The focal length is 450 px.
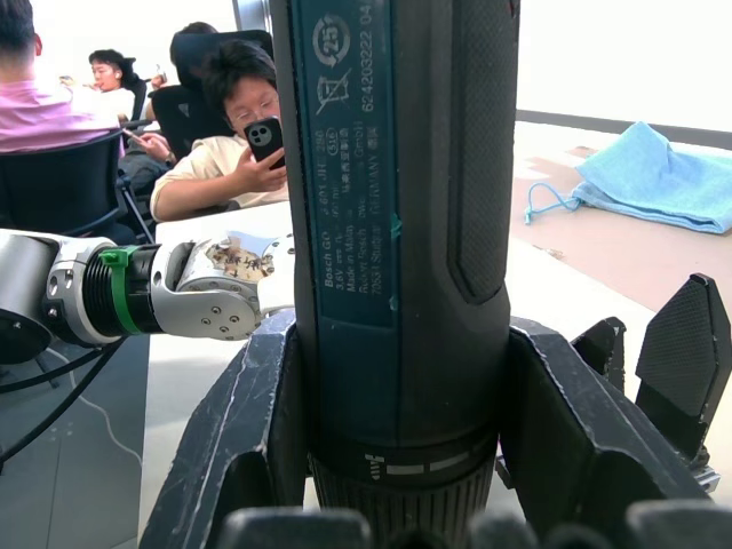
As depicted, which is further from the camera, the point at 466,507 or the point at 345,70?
the point at 466,507

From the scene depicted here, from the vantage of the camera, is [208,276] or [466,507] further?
[208,276]

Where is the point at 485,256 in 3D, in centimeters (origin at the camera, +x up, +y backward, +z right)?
(0.2, -6.6, 1.7)

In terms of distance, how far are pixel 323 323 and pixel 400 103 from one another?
3.4cm

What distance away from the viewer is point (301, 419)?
78 mm

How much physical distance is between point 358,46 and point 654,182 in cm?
62.2

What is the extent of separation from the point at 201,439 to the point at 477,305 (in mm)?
43

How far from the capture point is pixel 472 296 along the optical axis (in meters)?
0.067

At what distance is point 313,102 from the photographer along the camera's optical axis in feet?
0.201

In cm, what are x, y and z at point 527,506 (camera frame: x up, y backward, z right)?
(-3.9, -7.5, 2.6)

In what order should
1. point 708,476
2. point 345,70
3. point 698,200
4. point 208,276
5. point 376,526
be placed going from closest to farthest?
point 345,70
point 376,526
point 708,476
point 208,276
point 698,200

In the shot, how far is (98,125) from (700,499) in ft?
5.083

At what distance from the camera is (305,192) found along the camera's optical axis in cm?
6.6

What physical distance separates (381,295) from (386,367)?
12 mm

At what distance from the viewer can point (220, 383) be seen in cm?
6.7

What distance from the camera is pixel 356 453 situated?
7.6 cm

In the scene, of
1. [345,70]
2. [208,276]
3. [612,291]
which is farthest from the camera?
[612,291]

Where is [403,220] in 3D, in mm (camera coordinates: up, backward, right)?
(7, -61, 4)

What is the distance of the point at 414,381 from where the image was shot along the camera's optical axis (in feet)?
0.224

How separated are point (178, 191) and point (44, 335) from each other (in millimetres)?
777

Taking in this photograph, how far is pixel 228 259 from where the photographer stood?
10.23 inches

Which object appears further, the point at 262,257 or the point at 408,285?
the point at 262,257

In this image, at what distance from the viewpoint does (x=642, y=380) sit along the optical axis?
0.173 metres
